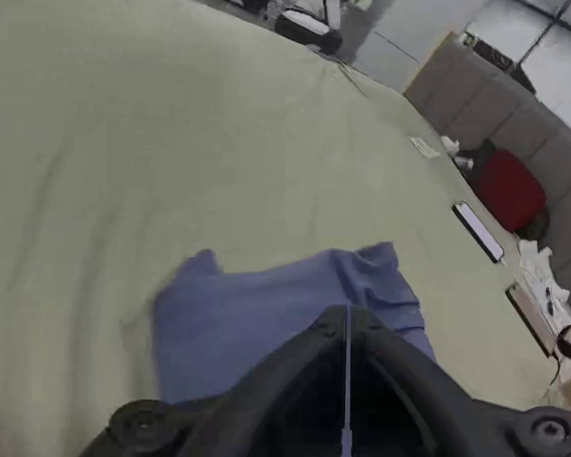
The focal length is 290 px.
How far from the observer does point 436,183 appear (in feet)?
1.978

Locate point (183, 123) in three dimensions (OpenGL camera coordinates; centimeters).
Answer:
(-12.9, 12.3, -33.1)

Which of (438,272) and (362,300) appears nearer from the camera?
(362,300)

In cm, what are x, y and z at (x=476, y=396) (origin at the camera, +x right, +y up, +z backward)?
(20.1, -20.4, -24.9)

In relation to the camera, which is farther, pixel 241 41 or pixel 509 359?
pixel 241 41

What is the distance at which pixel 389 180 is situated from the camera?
0.488 metres

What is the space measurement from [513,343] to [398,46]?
3.307 meters

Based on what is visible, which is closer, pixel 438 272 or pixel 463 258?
pixel 438 272

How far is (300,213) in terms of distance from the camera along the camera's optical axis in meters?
0.328

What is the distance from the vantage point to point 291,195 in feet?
1.117

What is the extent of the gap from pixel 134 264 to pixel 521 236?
88.1 cm

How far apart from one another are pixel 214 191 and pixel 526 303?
1.894 feet

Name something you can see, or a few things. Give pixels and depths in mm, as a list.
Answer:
- shirt [274, 303]: 233 mm

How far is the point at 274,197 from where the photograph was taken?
0.325m

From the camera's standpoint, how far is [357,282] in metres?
0.286

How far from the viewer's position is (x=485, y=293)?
39.9cm

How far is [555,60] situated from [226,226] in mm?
7094

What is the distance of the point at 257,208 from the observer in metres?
0.303
